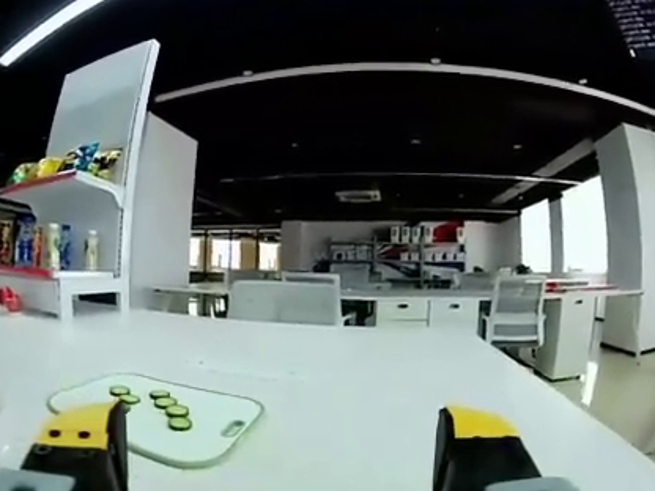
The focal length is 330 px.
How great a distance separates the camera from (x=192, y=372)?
0.559 meters

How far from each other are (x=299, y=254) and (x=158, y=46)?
4.488 metres

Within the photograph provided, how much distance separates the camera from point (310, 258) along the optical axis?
5.672 m

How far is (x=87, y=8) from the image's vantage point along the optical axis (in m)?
1.356

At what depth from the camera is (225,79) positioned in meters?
2.770

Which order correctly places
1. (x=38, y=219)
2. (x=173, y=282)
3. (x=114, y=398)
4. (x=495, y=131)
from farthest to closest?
1. (x=495, y=131)
2. (x=173, y=282)
3. (x=38, y=219)
4. (x=114, y=398)

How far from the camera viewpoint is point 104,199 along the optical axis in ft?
3.788

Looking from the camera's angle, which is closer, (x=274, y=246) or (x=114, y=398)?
(x=114, y=398)

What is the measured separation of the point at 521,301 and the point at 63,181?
2928mm

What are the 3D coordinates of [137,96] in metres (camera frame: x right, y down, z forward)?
(-0.853, -0.702, 1.239)

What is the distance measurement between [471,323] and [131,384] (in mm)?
2384

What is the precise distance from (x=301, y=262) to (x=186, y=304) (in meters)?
2.545

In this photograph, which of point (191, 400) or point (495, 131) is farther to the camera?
point (495, 131)

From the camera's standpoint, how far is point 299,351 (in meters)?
0.782

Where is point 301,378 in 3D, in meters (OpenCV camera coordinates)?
(-0.043, 0.245, 0.576)

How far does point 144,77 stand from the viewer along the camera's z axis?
1.255 metres

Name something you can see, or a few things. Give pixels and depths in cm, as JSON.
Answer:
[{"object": "cutting board", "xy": [218, 433], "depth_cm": 33.2}]

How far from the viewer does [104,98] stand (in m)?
1.274
